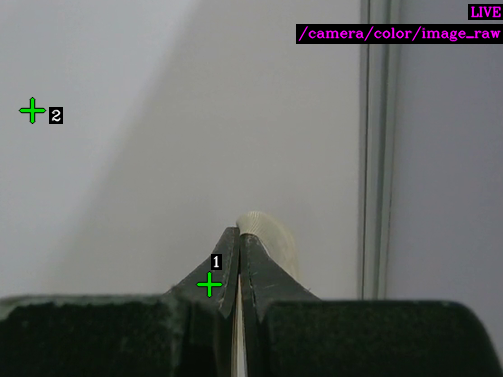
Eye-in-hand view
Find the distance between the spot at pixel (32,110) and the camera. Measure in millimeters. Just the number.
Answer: 368
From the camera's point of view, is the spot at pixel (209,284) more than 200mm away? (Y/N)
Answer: N
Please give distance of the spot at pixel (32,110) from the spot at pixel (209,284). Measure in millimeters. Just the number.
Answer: 374
